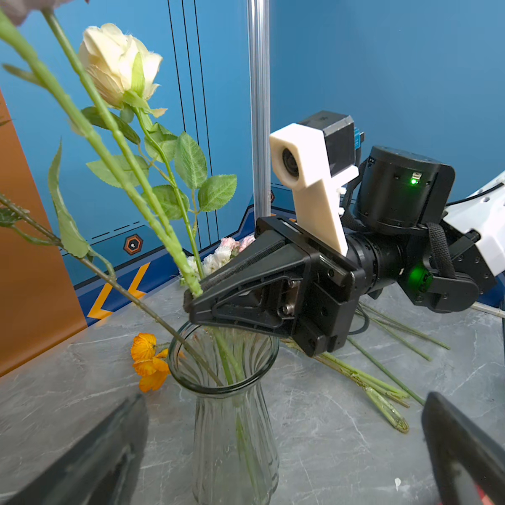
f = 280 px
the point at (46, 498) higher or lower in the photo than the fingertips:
Lower.
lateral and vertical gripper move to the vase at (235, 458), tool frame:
Left 1.8 in, down 8.2 in.
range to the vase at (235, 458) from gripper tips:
9.3 in.
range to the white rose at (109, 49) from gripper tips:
12.2 in.
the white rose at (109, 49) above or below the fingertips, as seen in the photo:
Above.
